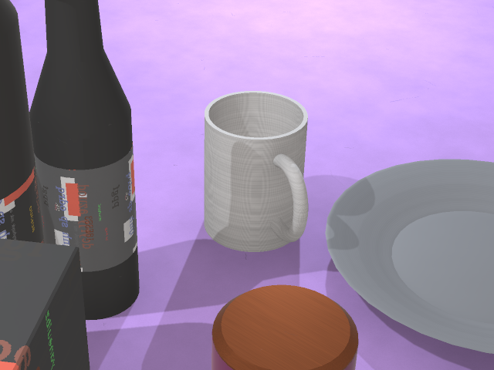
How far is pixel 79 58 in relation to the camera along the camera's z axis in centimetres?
49.8

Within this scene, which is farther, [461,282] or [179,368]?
[461,282]

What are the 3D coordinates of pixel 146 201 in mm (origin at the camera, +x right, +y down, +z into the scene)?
(-79, 13, 701)

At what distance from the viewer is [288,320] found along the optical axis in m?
0.40

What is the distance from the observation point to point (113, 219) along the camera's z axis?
547 mm

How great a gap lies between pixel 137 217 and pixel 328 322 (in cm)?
30.6

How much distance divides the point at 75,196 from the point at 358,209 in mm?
233

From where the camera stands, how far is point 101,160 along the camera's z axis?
0.52m

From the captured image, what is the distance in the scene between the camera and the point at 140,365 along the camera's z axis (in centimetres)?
54.8

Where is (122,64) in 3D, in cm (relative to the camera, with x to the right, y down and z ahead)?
(-12.7, -12.3, 91.2)

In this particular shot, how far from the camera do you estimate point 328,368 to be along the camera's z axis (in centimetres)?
38.1

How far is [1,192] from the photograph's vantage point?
419mm

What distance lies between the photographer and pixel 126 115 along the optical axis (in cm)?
52.7

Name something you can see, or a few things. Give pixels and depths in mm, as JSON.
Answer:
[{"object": "mug", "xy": [255, 170], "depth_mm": 612}]

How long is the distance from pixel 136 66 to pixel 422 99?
0.29 meters

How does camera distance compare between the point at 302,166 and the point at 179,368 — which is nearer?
the point at 179,368

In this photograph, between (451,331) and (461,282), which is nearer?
(451,331)

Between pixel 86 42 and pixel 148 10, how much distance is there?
0.56 m
